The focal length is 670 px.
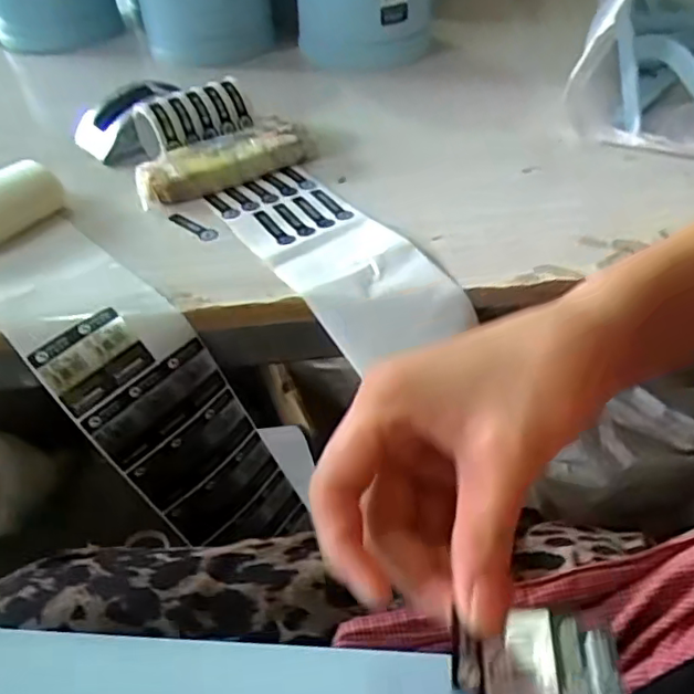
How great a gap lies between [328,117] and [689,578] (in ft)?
1.678

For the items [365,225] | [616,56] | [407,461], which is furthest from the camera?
[616,56]

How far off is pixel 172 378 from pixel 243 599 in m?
0.178

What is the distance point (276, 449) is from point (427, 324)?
49.6 centimetres

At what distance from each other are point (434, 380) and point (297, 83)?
0.636m

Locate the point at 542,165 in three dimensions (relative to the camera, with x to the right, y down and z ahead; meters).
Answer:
(0.176, -0.164, 0.604)

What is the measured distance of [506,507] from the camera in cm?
23.0

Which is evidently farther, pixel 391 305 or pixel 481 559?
pixel 391 305

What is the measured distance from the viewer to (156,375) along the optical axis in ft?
1.538

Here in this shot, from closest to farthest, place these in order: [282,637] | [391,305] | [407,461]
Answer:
[407,461], [282,637], [391,305]

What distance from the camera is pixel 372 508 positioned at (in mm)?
252

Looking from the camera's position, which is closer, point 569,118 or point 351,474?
point 351,474

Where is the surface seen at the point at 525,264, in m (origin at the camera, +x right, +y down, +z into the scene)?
(0.134, -0.062, 0.502)

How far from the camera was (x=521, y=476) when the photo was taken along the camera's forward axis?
233mm

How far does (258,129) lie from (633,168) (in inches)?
13.37

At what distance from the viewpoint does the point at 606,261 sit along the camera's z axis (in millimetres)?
502

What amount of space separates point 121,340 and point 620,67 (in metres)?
0.503

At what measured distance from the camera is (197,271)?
1.670 feet

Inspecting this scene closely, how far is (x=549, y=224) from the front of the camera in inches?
21.11

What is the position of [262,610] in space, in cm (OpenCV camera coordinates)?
(-4.5, 13.9, 35.3)

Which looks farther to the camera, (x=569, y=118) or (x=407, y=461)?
(x=569, y=118)

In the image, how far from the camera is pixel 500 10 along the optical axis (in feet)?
2.927

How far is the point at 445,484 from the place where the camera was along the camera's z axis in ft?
0.883
